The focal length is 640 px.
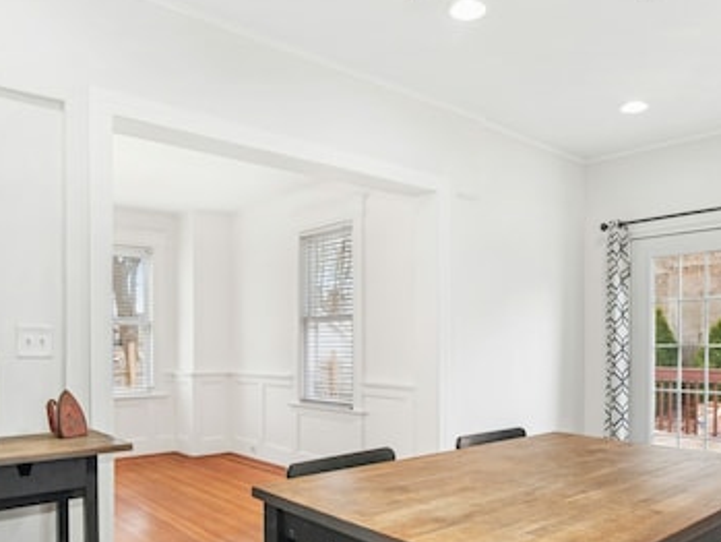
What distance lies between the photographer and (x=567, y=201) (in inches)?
199

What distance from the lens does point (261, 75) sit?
3146 millimetres

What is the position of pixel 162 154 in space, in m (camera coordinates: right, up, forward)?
(-1.47, 0.85, 4.85)

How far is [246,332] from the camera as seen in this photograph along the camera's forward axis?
680cm

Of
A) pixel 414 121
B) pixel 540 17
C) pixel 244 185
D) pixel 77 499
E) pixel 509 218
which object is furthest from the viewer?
pixel 244 185

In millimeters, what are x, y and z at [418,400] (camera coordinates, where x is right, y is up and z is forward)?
(370, -834, 4006)

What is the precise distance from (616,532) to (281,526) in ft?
2.36

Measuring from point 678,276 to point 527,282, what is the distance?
109 centimetres

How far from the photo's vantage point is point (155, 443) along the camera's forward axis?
675 centimetres

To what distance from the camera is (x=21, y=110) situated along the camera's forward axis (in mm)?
2476

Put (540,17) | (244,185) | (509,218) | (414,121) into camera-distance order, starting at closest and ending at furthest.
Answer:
(540,17), (414,121), (509,218), (244,185)

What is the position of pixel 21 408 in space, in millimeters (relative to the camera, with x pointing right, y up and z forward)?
(-1265, -519, 2358)

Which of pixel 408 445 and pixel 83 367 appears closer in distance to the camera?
pixel 83 367

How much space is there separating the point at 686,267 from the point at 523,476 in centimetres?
356

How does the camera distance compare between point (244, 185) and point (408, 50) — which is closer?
point (408, 50)

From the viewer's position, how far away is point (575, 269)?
5.07m

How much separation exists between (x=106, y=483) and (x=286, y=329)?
379 centimetres

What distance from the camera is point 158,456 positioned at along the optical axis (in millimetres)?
6679

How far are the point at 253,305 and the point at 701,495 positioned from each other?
565 cm

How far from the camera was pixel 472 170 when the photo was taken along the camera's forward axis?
166 inches

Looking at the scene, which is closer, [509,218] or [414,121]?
[414,121]

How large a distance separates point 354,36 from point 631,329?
10.1 ft

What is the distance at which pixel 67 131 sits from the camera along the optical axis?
2.55 metres
